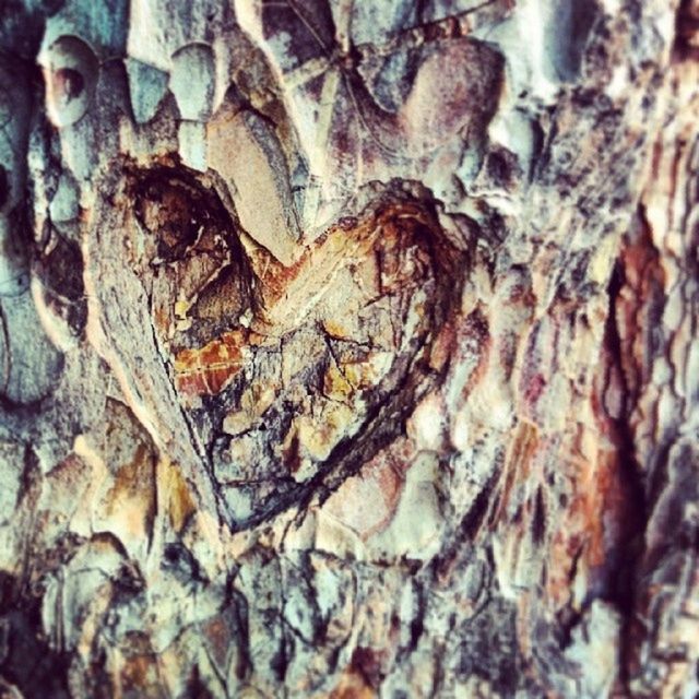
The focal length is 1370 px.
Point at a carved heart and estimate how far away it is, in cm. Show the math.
Position in the image: (283, 332)
Edge pixels: (106, 273), (427, 388)
Size in pixels = √((427 - 106)² + (388 - 273)²) = 341 px
Real size ≈ 10.5 cm
Distance = focal length × real size / size in pixels = 1370 × 10.5 / 341 = 42.2 cm
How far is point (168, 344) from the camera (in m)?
0.43
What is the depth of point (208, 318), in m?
0.43
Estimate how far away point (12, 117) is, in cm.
40.9
